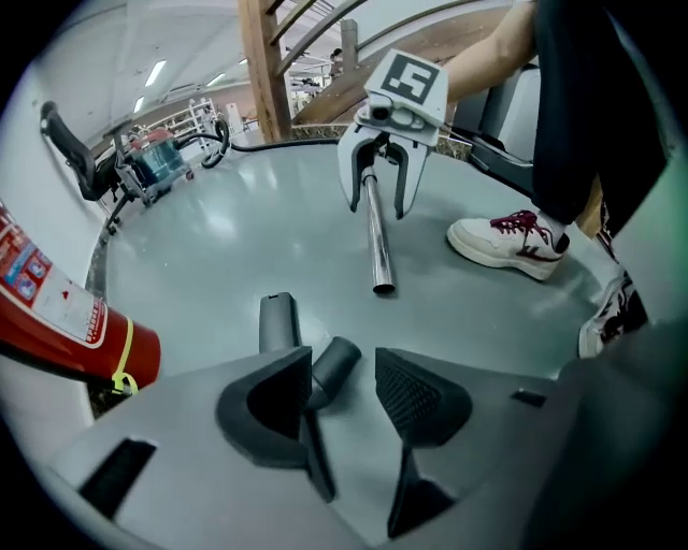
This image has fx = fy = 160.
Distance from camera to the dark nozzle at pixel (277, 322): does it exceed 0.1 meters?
yes
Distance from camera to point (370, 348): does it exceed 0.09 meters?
yes
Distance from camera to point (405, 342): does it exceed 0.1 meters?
yes
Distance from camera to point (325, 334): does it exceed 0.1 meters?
yes
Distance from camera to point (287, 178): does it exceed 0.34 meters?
yes
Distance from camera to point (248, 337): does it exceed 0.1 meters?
yes
